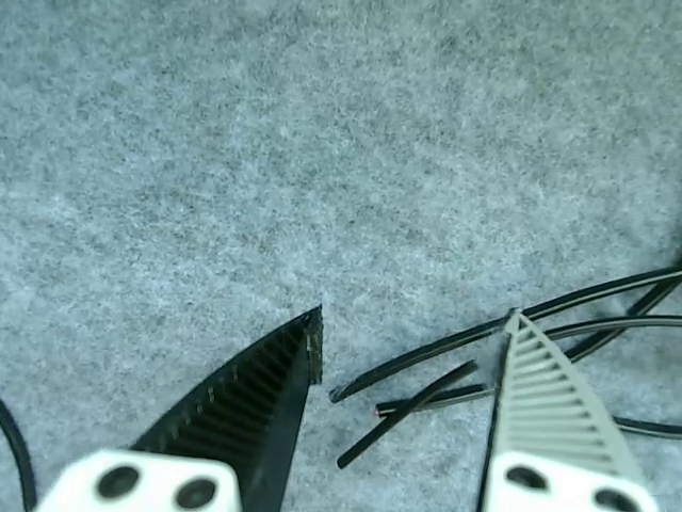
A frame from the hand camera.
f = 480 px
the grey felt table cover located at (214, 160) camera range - 146 millimeters
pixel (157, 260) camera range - 150 millimeters
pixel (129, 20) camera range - 138 millimeters
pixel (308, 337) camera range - 118 millimeters
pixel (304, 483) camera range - 164 millimeters
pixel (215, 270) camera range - 151 millimeters
